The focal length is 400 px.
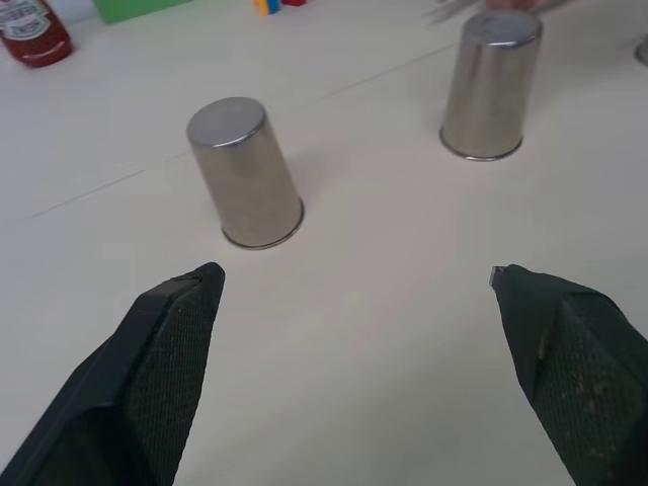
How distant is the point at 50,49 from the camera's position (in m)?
0.502

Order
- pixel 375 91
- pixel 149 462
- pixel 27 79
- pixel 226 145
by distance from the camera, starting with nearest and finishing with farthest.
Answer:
pixel 149 462
pixel 226 145
pixel 375 91
pixel 27 79

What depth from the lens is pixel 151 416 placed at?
2.48 inches

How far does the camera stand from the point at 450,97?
27.9 centimetres

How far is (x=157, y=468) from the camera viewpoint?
65 millimetres

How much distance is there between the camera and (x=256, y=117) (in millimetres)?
222

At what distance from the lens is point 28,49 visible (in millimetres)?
493

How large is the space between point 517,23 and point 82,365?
0.912ft

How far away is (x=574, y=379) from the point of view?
68 millimetres

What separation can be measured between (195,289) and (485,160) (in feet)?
0.836

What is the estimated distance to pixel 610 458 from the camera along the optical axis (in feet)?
0.201

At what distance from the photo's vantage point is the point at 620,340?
0.206ft

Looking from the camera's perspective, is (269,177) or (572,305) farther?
(269,177)

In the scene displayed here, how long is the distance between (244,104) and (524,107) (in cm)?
18.5

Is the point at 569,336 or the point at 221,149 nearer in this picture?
the point at 569,336

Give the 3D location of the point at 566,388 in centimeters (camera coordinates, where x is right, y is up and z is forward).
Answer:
(4.3, -2.6, 7.1)

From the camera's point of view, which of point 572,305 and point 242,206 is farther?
point 242,206

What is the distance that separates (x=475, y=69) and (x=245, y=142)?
14.9cm

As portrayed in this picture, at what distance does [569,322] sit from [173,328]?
70 mm

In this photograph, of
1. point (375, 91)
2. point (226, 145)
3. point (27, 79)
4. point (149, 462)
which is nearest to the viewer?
point (149, 462)

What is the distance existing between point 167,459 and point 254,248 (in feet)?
0.663

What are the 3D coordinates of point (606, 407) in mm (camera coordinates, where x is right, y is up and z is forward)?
(44, -26, 62)

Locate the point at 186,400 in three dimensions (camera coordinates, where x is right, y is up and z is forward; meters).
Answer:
(-0.027, -0.030, 0.077)
